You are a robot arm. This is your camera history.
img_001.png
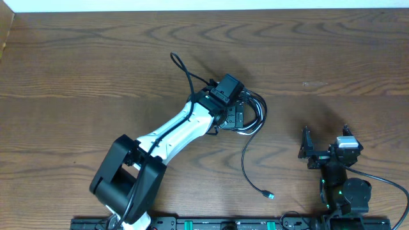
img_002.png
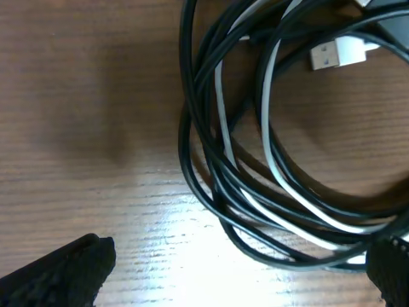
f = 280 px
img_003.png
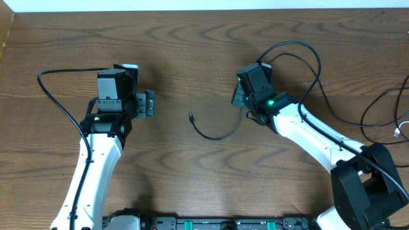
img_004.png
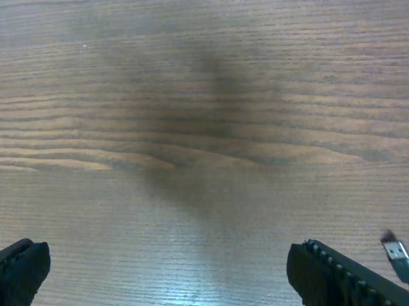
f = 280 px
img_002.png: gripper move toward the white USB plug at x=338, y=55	4.6 cm to the right, then 5.7 cm up, then 6.6 cm forward
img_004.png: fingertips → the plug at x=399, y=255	21.9 cm
